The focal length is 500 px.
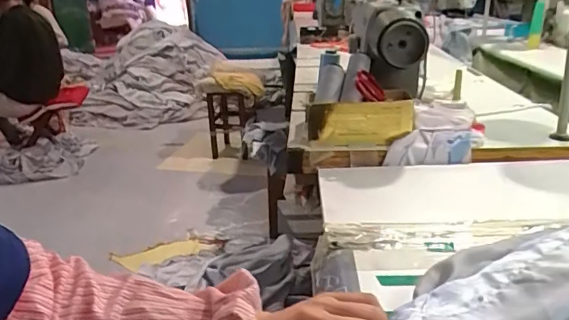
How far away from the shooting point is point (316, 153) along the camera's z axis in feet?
2.832

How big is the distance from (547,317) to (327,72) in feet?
2.005

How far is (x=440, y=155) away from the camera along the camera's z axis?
0.837 meters

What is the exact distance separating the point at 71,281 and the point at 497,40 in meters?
2.279

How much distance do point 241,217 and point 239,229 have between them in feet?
0.421

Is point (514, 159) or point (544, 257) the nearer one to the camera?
point (544, 257)

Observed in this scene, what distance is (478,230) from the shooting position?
0.605m

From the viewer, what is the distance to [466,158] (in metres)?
0.829

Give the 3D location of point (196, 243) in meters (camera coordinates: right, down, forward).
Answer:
(-0.386, 0.369, 2.190)

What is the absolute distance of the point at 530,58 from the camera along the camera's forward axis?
6.237 feet

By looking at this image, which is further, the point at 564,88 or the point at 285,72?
the point at 285,72

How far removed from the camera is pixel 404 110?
2.756 ft

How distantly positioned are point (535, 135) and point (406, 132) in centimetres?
27.1

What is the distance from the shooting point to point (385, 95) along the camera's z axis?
0.858 meters

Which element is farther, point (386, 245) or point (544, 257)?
point (386, 245)

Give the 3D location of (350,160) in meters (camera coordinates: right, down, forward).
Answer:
(0.112, 0.002, 0.842)

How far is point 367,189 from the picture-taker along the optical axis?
2.469 ft

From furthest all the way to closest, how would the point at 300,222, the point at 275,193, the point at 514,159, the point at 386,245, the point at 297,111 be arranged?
the point at 300,222 → the point at 275,193 → the point at 297,111 → the point at 514,159 → the point at 386,245

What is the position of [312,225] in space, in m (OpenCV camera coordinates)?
(0.128, 0.299, 2.283)

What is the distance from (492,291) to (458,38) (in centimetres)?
193.3

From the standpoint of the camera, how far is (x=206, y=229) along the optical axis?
2.336 m

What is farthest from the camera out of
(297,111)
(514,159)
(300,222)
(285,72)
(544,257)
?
(285,72)

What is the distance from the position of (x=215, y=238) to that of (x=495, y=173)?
5.216 feet
